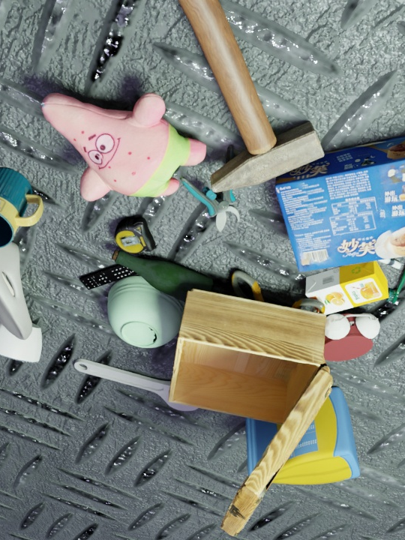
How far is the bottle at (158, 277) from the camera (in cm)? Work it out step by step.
Edge pixels: (117, 251), (211, 290)
Real size across the line of sight ≈ 17.2 cm
Size in pixels = √((211 − 117)² + (290 − 251)²) = 102 px
Focal length ≈ 690 px
Distance from the camera = focal length × real size ÷ size in pixels = 690 × 17.2 ÷ 102 = 116.4 cm
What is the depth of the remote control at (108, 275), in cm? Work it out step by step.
Edge pixels: (82, 284), (131, 269)
Real size across the line of sight ≈ 9.0 cm
Size in pixels = √((131 − 82)² + (284 − 269)²) = 51 px
Distance from the camera = focal length × real size ÷ size in pixels = 690 × 9.0 ÷ 51 = 121.8 cm
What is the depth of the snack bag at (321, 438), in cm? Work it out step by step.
Edge pixels: (246, 436), (354, 436)
Real size across the line of sight ≈ 20.7 cm
Size in pixels = 354 − 246 = 108 px
Distance from the camera = focal length × real size ÷ size in pixels = 690 × 20.7 ÷ 108 = 132.2 cm
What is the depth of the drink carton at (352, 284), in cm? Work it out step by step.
Edge pixels: (307, 297), (385, 276)
Real size across the line of sight ≈ 13.1 cm
Size in pixels = √((385 − 307)² + (297 − 276)²) = 81 px
Distance from the camera = focal length × real size ÷ size in pixels = 690 × 13.1 ÷ 81 = 111.6 cm
